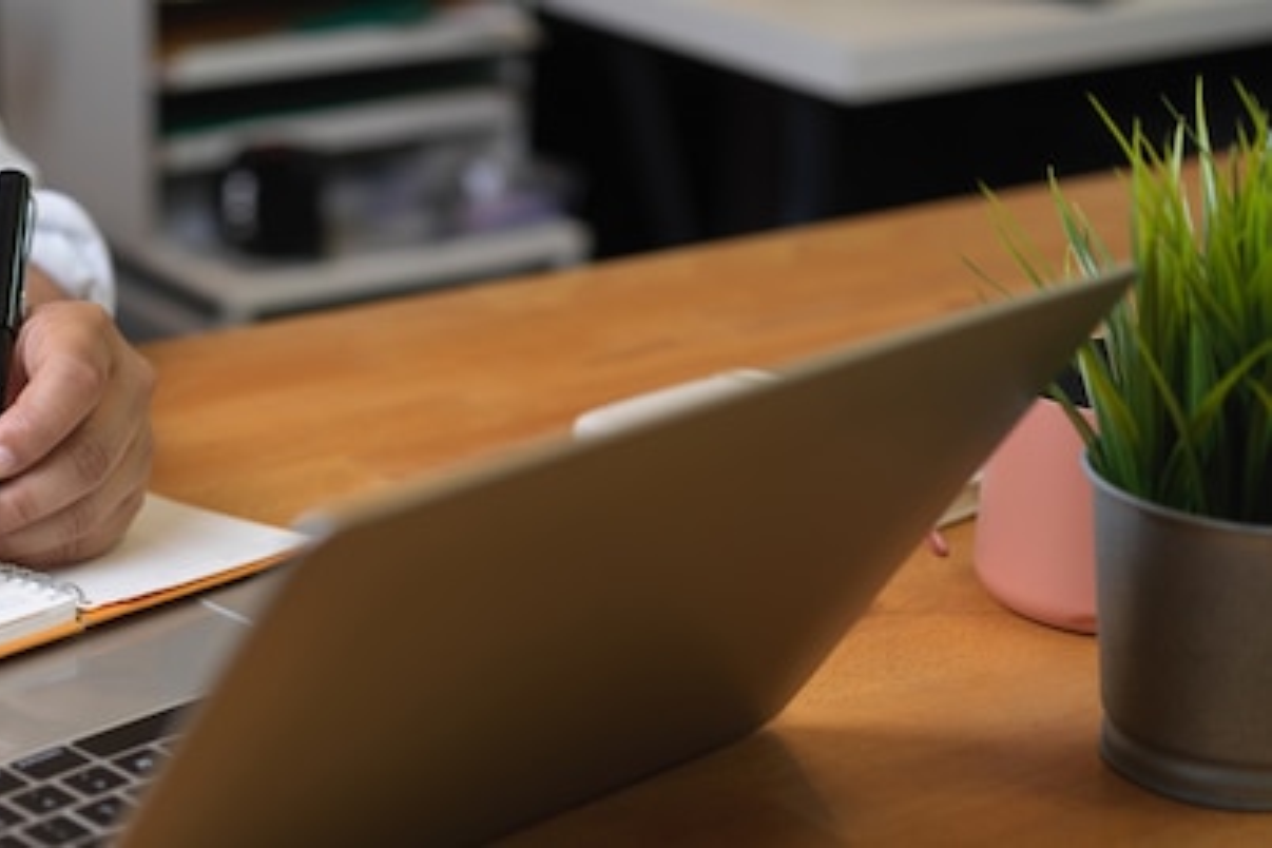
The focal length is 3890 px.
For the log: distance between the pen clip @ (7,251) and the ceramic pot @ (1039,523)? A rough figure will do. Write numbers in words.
Thirty-six centimetres

